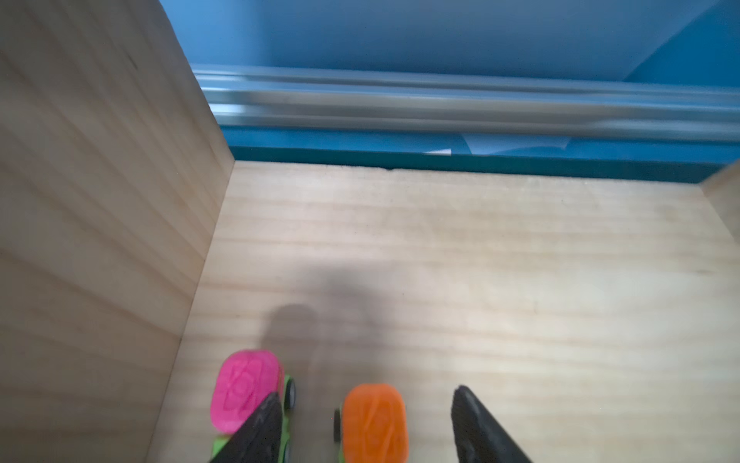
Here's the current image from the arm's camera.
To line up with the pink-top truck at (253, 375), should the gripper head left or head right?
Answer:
Left.
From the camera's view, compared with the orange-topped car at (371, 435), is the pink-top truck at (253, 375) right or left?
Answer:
Left.
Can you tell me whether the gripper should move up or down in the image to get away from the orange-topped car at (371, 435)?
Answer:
Up.
